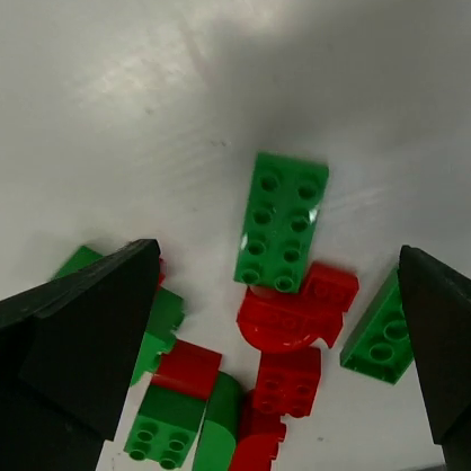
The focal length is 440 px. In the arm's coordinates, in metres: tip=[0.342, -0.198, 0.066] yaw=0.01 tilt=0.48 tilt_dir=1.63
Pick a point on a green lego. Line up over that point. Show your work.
Green lego: at (287, 186)
Going straight down, the gripper lands at: (283, 202)
Gap right in the picture: about 0.002 m
Gap up in the picture: about 0.008 m
Picture right, in the arm's axes = (cos(yaw), sin(yaw)) = (cos(0.01), sin(0.01)) = (1.000, 0.010)
Picture up, in the arm's axes = (-sin(yaw), cos(yaw)) = (-0.010, 1.000)
Move = gap right * picture right + gap up * picture up = 0.002 * (1.000, 0.010) + 0.008 * (-0.010, 1.000) = (0.002, 0.008) m
New position = tip + move = (0.342, -0.198) + (0.002, 0.008) = (0.344, -0.190) m
Length of the move = sqrt(0.002^2 + 0.008^2) = 0.008 m
Already lined up (within 0.02 m)? 0.008 < 0.02, so yes
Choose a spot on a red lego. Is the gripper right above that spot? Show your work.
Red lego: at (187, 370)
Going straight down, the gripper lands at: (283, 202)
Gap right in the picture: about -0.051 m
Gap up in the picture: about -0.096 m
Picture right, in the arm's axes = (cos(yaw), sin(yaw)) = (cos(0.01), sin(0.01)) = (1.000, 0.010)
Picture up, in the arm's axes = (-sin(yaw), cos(yaw)) = (-0.010, 1.000)
Move = gap right * picture right + gap up * picture up = -0.051 * (1.000, 0.010) + (-0.096) * (-0.010, 1.000) = (-0.050, -0.097) m
New position = tip + move = (0.342, -0.198) + (-0.050, -0.097) = (0.292, -0.295) m
Length of the move = sqrt((-0.050)^2 + (-0.097)^2) = 0.109 m
Lined up (within 0.02 m)? 0.109 >= 0.02, so no
